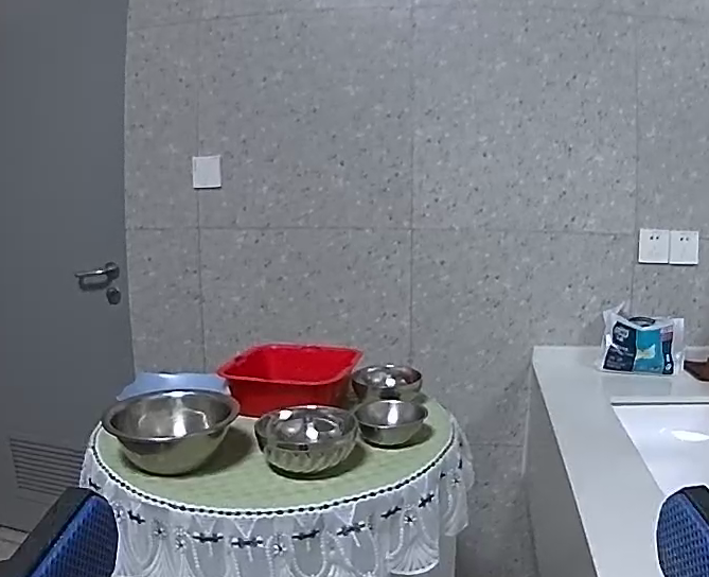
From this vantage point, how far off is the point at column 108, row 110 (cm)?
181.2 cm
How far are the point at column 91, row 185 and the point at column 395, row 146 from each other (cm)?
92.5 cm
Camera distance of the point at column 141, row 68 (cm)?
173.6 cm
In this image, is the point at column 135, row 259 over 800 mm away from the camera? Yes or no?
yes
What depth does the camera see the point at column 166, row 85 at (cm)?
172.9 cm
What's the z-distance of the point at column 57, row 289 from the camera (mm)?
1935 mm
